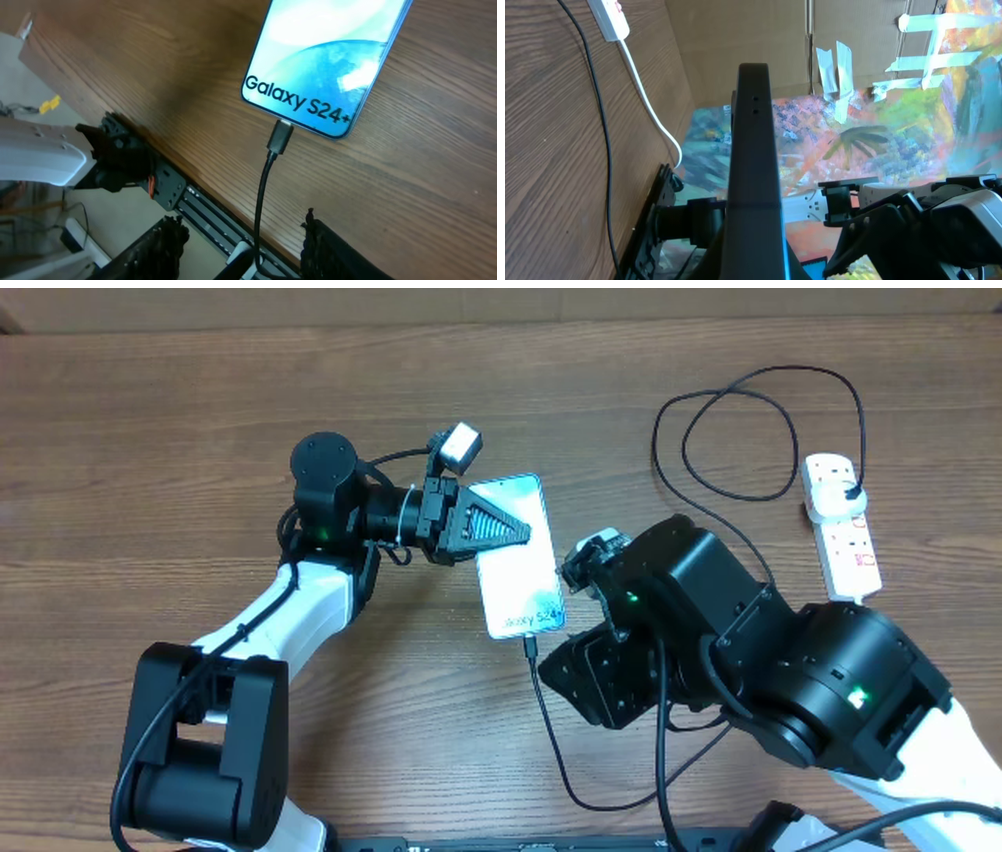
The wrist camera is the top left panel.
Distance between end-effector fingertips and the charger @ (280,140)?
80 mm
